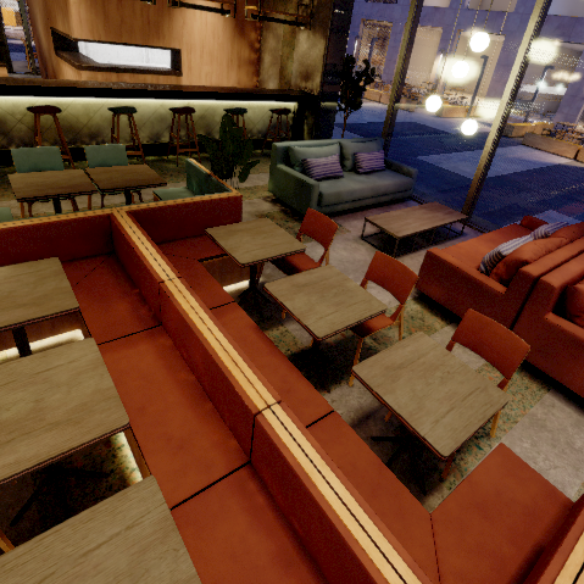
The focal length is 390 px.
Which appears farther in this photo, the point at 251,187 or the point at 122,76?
the point at 122,76

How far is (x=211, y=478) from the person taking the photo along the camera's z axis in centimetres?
199

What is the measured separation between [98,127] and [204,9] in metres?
2.74

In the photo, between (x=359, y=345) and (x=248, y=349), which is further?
(x=359, y=345)

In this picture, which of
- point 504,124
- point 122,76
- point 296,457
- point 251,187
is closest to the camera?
point 296,457

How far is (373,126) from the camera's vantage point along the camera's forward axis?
14140 mm

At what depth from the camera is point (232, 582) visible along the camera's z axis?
1.67m

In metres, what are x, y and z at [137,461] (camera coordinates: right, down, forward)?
(-0.88, 0.96, 2.39)

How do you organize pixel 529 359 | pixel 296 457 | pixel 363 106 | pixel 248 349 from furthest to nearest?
1. pixel 363 106
2. pixel 529 359
3. pixel 248 349
4. pixel 296 457

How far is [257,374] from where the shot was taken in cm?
207

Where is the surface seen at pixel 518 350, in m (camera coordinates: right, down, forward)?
(1.45, 0.36, 2.45)

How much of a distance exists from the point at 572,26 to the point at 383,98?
9.13m

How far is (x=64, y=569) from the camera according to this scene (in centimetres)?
138

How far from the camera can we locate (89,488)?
2.35 metres

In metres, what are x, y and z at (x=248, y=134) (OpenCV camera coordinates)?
(-0.92, -3.37, 8.10)

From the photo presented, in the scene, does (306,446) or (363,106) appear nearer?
(306,446)

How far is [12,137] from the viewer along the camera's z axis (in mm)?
5916

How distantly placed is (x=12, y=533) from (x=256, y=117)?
766 centimetres

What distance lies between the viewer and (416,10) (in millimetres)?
5760

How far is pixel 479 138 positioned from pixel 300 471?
16601 millimetres

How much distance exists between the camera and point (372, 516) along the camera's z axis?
61.4 inches

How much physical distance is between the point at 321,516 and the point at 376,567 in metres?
0.25

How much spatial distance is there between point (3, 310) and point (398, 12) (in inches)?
1149
